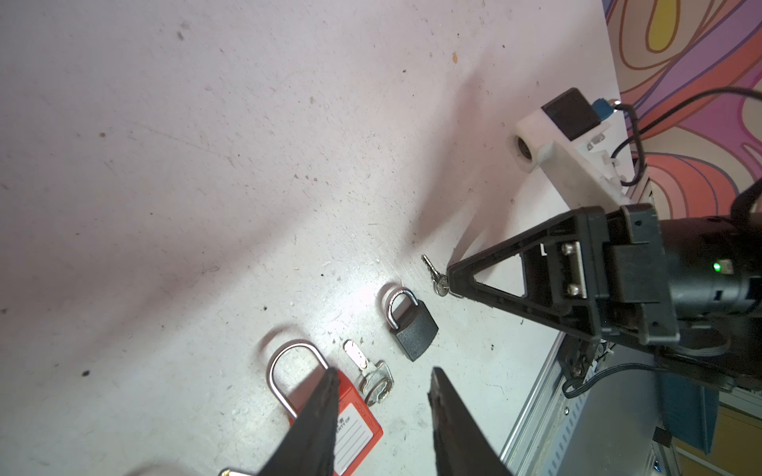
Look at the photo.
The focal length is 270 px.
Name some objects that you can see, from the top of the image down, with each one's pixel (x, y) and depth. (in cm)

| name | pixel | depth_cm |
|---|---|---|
| small black padlock | [416, 329] | 19.2 |
| small silver key | [376, 384] | 17.8 |
| red padlock | [358, 431] | 16.1 |

